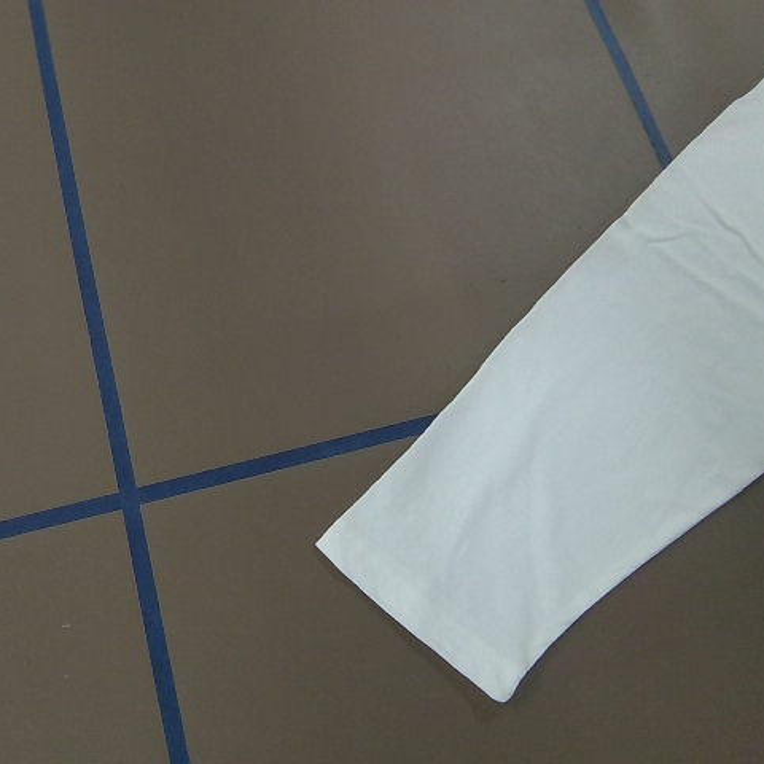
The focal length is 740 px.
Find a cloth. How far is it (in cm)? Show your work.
Pixel: (651, 382)
Edge pixels: (557, 283), (756, 475)
Size in the image = sqrt((756 - 557)^2 + (475 - 283)^2) = 277 px
Actual size ≈ 16.7 cm
Distance = focal length * actual size / size in the image = 740 * 16.7 / 277 = 44.6 cm
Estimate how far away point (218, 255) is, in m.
0.470
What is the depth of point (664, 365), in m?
0.465
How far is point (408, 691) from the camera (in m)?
0.400
